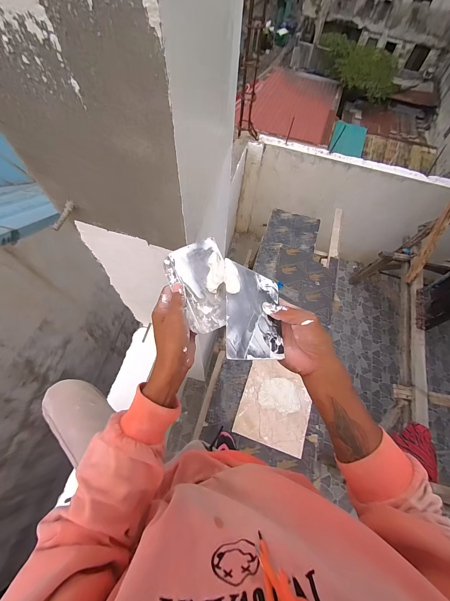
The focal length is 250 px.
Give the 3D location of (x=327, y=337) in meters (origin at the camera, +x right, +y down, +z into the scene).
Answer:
(0.134, 0.049, 0.329)

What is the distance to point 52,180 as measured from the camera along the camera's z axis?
0.46 meters

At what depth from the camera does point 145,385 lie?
1.124 ft

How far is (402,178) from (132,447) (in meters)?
2.46

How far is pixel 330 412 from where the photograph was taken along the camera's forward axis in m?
0.34

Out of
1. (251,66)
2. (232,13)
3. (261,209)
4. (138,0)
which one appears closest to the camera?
(138,0)

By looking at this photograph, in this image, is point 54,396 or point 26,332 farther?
point 26,332

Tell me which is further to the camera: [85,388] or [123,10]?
[85,388]

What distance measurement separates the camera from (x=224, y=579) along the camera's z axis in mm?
238

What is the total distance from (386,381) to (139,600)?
9.233 feet

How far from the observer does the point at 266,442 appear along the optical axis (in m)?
1.27

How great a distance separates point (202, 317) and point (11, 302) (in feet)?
7.07

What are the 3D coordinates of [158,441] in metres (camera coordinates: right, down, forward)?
(-0.088, 0.186, 0.331)

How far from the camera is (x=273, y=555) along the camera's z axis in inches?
9.93

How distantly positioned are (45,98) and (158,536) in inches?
21.38

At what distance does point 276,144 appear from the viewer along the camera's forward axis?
1.95 meters

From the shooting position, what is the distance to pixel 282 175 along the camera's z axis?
2166 mm

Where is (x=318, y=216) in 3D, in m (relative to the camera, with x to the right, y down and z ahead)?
(0.879, -0.788, 2.357)

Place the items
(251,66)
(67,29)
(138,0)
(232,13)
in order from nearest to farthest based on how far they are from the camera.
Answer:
(138,0) < (67,29) < (232,13) < (251,66)

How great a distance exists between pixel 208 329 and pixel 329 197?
2283 millimetres

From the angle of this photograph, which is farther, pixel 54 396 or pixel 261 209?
pixel 261 209

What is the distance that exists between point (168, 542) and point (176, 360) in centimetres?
18.8

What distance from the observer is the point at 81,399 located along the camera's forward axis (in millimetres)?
570
